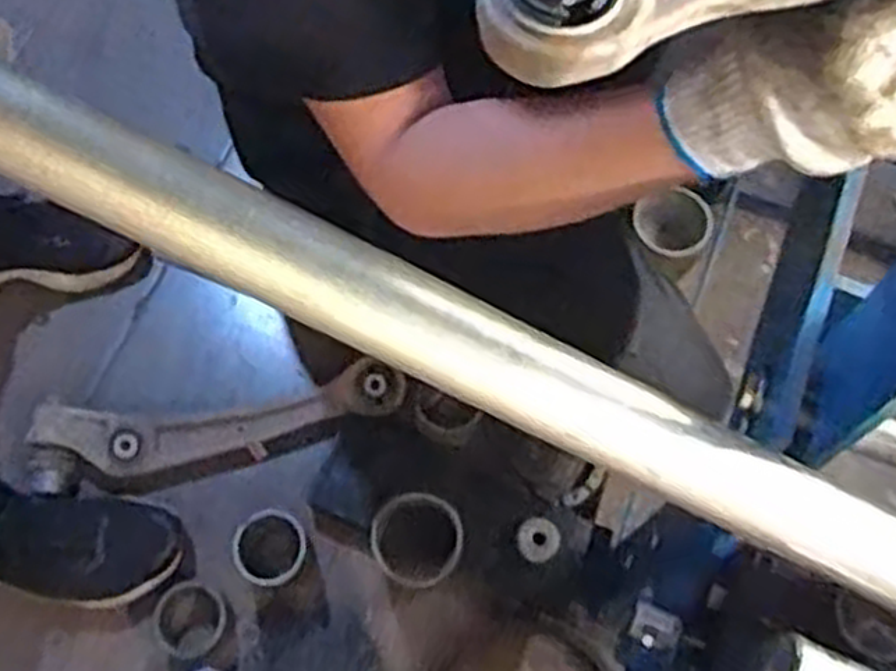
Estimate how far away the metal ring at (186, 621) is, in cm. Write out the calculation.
Opposite edges: (189, 580), (189, 662)
Real size ≈ 8.0 cm
Size in the image = 662 - 580 = 82 px
Focal length ≈ 1040 px
Depth = focal length * real size / size in the image = 1040 * 8.0 / 82 = 101.5 cm
